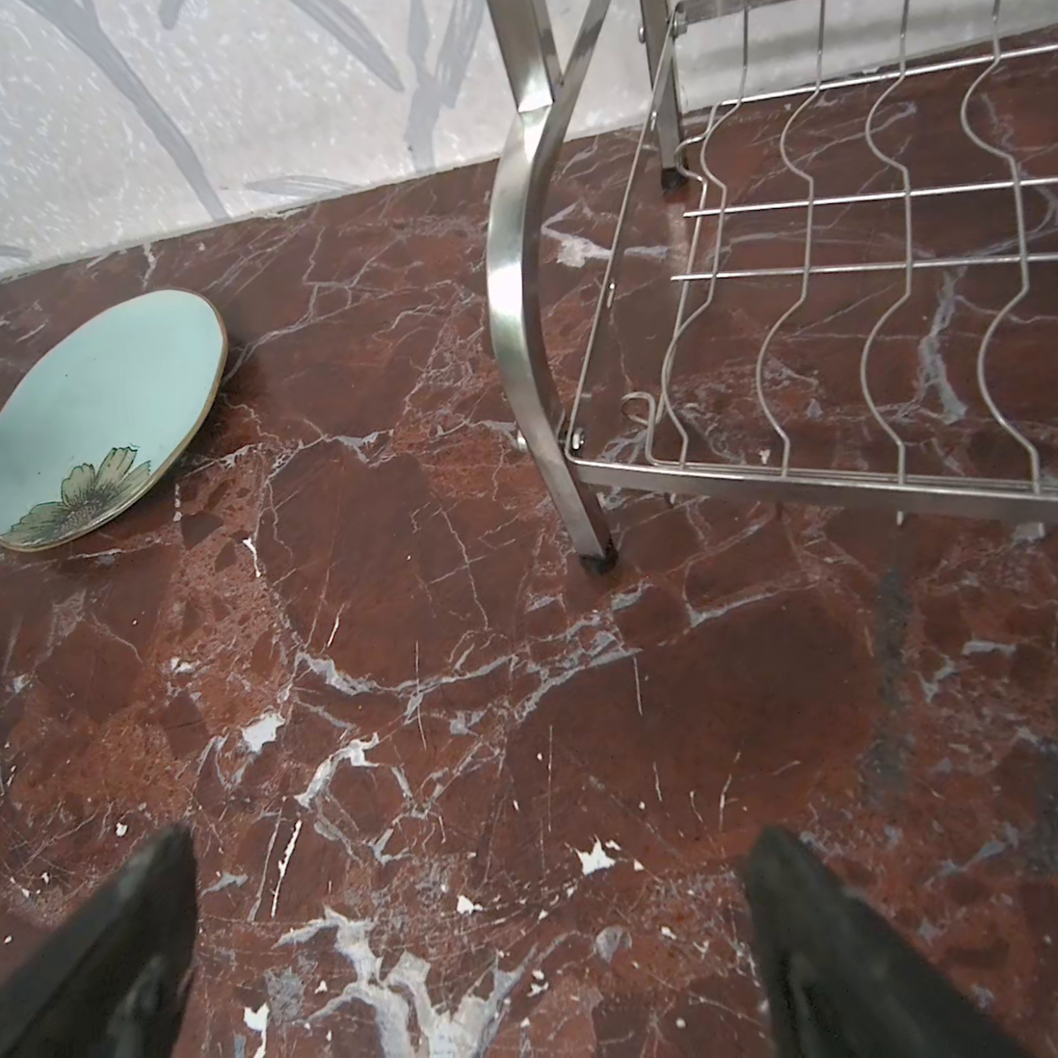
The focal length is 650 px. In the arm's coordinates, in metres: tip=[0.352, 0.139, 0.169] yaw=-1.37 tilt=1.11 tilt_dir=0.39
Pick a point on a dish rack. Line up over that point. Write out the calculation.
Dish rack: pixel (511, 243)
Spot straight below the gripper: (626, 917)
Gap right in the image ≈ 0.013 m, ignoring height (the point only appears left of the landing spot because of the viewpoint)
Gap up in the image ≈ 0.143 m
Image right, in the arm's axes = (cos(yaw), sin(yaw)) = (cos(-1.37), sin(-1.37)) = (0.199, -0.980)
Image up, in the arm's axes = (-sin(yaw), cos(yaw)) = (0.980, 0.199)
Move = gap right × image right + gap up × image up = 0.013 × (0.199, -0.980) + 0.143 × (0.980, 0.199) = (0.143, 0.016) m
Goal = tip + move = (0.352, 0.139) + (0.143, 0.016) = (0.495, 0.155) m
Length of the move = √(0.143² + 0.016²) = 0.144 m
Lined up before the move (within 0.02 m)? 0.144 ≥ 0.02, so no
